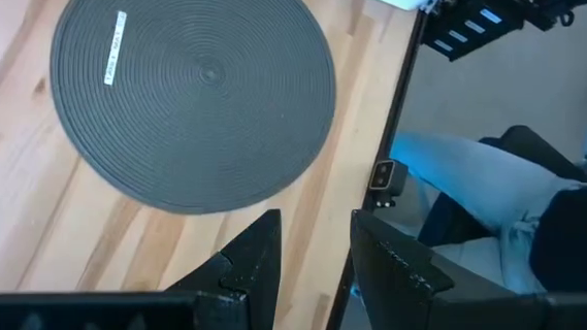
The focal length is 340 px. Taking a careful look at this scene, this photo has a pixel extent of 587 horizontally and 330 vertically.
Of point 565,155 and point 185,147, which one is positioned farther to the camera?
point 565,155

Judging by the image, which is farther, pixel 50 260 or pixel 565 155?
pixel 565 155

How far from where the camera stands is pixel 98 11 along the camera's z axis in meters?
0.415

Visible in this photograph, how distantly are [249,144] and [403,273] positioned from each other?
1.323 feet

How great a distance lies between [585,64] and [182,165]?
104.33 inches

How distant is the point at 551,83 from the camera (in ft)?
6.496

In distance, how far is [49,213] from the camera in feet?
1.236

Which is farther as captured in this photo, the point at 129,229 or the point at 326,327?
the point at 326,327

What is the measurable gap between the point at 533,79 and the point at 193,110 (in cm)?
216.8

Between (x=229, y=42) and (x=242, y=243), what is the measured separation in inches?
17.28

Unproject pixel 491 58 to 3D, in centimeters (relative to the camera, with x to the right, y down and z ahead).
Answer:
(108.5, -58.6, 183.9)

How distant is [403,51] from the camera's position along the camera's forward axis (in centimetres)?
56.5

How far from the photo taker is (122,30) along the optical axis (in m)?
0.422

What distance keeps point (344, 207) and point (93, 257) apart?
1.093 feet

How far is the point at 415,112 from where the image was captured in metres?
1.633

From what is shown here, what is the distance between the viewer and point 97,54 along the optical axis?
410 millimetres

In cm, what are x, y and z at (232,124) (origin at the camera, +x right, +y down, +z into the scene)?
(-8.3, -5.6, 45.6)

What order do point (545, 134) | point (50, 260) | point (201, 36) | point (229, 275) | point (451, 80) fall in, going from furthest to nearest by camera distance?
point (545, 134), point (451, 80), point (201, 36), point (50, 260), point (229, 275)

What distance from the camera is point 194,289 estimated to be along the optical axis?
0.192ft

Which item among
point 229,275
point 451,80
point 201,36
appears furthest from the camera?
point 451,80

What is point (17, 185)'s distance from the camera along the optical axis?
14.56 inches

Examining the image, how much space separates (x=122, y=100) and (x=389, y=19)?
437 millimetres

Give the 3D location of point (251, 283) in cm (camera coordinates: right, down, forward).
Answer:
(-0.8, 2.2, 6.1)
